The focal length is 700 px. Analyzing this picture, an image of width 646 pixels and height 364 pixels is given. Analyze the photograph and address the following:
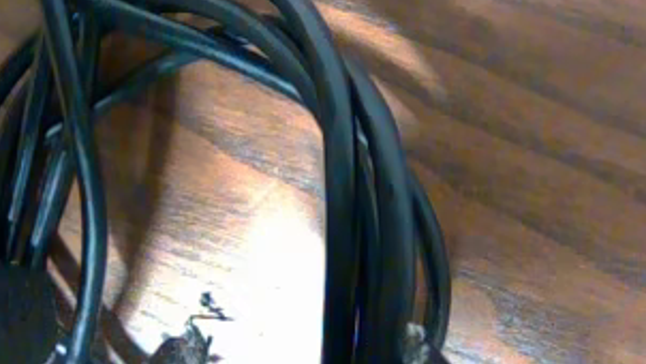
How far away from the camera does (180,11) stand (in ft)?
0.44

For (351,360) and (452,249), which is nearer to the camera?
(351,360)

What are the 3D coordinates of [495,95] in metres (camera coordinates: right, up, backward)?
(0.032, 0.016, -0.131)

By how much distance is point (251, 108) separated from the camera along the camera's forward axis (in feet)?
0.46

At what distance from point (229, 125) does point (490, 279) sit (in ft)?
0.19

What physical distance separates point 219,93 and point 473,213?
56 mm

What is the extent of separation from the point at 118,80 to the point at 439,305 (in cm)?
7.9

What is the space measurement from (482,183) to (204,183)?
0.181 feet

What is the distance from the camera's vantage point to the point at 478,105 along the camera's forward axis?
132 mm

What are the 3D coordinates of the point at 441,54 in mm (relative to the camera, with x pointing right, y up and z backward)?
(22, 24, -133)

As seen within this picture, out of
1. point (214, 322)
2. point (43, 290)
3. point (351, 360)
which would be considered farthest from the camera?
point (214, 322)

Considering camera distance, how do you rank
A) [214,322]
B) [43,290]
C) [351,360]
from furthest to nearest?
[214,322] > [43,290] > [351,360]

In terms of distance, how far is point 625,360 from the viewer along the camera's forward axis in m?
0.13

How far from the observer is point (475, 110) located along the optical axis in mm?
132

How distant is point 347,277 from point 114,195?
2.75 inches

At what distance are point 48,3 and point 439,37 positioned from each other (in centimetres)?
7.6

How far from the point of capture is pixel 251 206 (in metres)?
0.14

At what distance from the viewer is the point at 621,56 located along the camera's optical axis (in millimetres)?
127

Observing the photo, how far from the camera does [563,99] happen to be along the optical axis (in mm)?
129

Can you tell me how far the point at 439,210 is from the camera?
0.13 m

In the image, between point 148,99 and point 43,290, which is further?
point 148,99

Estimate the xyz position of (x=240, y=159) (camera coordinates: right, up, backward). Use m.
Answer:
(-0.017, 0.005, -0.141)

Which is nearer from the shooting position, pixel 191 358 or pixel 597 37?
pixel 191 358
